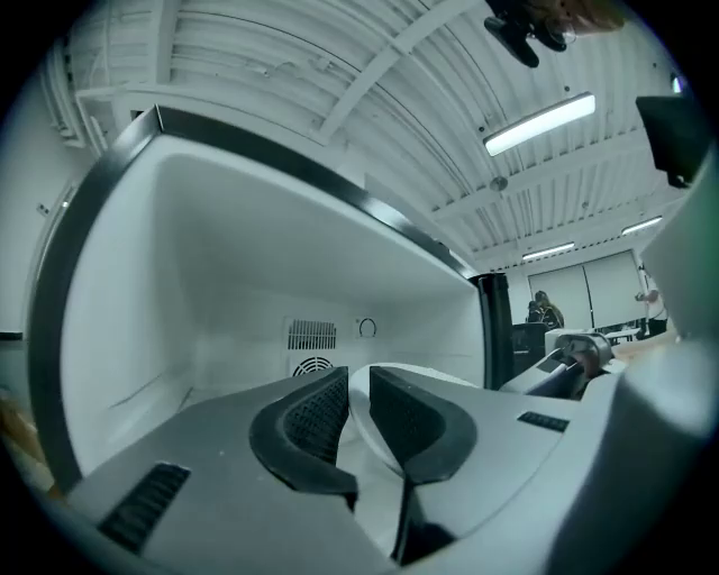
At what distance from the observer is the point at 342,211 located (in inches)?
4.24

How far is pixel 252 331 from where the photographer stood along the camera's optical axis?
22.8 cm

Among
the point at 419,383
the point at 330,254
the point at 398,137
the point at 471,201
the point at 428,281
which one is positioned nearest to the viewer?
the point at 419,383

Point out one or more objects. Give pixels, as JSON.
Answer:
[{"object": "plate", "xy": [361, 402]}]

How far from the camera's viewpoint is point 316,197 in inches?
3.81

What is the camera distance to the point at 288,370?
0.817 ft

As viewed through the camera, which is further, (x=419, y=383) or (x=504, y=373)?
(x=504, y=373)

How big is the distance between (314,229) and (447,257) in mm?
171

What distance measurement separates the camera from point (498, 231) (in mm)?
2904

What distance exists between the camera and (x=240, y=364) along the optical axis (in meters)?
0.208

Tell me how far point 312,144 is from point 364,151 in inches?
25.35

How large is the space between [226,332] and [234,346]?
23 mm

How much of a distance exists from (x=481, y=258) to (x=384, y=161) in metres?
3.443

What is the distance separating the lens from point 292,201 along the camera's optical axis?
0.310 feet

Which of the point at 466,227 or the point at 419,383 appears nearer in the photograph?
the point at 419,383

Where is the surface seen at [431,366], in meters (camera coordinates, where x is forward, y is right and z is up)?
(0.287, 0.134, -0.151)

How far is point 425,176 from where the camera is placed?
1.960 meters

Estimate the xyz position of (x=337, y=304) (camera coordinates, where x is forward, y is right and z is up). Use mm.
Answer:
(336, -46, -38)
